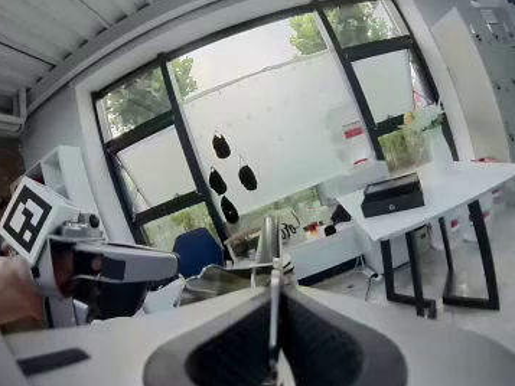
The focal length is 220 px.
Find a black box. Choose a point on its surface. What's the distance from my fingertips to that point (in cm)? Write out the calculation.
Where the fingertips would meet: at (264, 279), depth ≈ 10.7 cm
Black box: at (403, 193), depth ≈ 75.3 cm
Forward = object depth − fingertip depth = 75.3 − 10.7 = 64.6 cm
Right of the fingertips ≈ 47.8 cm
Down from the fingertips ≈ 0.8 cm
Total distance = √(forward² + right² + down²) = √(64.6² + 47.8² + 0.8²) = 80.4 cm
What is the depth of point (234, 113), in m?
2.061
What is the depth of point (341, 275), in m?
1.728
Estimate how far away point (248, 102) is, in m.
2.060
